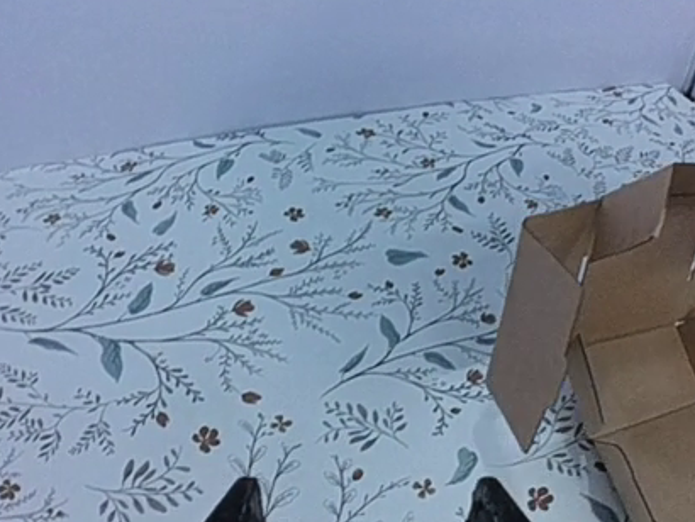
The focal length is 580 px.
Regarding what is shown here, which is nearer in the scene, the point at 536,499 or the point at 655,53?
the point at 536,499

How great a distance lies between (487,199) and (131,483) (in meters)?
0.372

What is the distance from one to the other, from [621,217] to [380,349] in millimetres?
179

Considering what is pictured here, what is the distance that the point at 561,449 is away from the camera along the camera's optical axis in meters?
0.330

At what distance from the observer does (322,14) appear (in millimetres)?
512

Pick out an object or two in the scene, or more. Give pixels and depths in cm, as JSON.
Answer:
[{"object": "paper box", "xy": [660, 355], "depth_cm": 36.8}]

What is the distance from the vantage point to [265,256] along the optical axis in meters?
0.441

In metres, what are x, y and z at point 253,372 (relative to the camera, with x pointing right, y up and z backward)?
(-0.061, -0.072, -0.366)

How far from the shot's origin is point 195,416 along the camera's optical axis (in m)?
0.339

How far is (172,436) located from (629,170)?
1.661 feet

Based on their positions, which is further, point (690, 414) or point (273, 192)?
point (273, 192)

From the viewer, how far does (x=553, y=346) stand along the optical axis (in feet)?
0.927

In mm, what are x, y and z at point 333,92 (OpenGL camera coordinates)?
(-15, 172, -574)

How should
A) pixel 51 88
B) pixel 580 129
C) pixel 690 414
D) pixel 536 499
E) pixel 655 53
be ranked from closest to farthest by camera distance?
1. pixel 536 499
2. pixel 690 414
3. pixel 51 88
4. pixel 580 129
5. pixel 655 53

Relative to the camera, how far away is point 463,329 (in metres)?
0.398

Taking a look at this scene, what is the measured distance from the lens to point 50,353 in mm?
361

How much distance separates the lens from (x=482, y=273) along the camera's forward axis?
17.28 inches

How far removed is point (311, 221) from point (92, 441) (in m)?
0.246
